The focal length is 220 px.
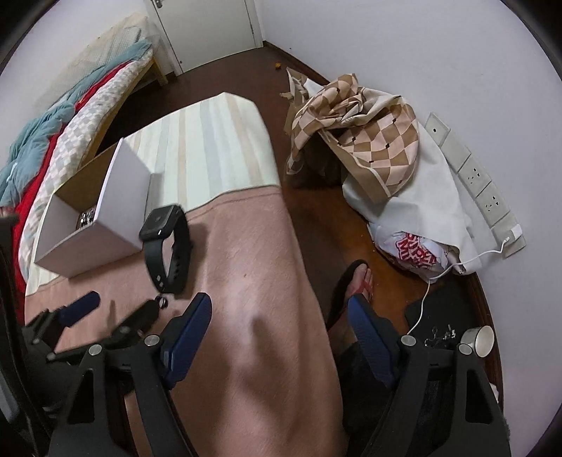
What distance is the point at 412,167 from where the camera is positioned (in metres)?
0.451

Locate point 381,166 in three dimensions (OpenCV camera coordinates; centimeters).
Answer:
(24.3, -17.4, 45.7)

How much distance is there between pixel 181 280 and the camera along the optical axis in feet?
0.548

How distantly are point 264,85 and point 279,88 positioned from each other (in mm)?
129

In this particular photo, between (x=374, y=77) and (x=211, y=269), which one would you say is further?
(x=374, y=77)

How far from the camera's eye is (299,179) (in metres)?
0.717

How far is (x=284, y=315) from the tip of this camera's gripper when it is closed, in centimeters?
3.9

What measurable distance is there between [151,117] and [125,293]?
1609mm

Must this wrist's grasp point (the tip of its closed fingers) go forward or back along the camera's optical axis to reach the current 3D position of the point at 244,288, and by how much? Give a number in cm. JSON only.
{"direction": "forward", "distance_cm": 4.2}

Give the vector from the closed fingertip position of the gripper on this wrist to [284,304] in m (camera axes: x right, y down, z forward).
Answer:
(0.003, 0.015, 0.036)

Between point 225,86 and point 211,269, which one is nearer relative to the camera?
point 211,269

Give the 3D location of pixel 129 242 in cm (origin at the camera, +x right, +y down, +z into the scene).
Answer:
(-15.1, 0.4, 18.0)

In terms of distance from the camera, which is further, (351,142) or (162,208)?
(351,142)

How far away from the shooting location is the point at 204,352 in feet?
0.498

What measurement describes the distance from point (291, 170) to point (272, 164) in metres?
0.448

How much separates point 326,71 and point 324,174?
0.744 m

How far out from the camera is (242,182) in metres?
0.215

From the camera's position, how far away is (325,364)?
0.160 metres

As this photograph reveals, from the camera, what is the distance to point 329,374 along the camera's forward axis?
156 millimetres

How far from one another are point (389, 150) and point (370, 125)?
0.339 ft

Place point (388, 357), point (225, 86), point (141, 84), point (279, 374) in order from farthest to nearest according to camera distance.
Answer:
point (141, 84)
point (225, 86)
point (279, 374)
point (388, 357)

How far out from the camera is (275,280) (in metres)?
0.173

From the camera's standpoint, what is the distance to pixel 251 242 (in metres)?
0.188

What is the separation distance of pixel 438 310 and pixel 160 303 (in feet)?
2.218

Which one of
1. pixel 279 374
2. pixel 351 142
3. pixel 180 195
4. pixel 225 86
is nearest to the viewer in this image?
pixel 279 374

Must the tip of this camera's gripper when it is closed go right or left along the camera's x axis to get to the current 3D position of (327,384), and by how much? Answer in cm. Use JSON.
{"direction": "right", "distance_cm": 3.9}

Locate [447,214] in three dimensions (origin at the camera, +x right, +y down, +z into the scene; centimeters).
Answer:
(40.3, -5.8, 40.4)
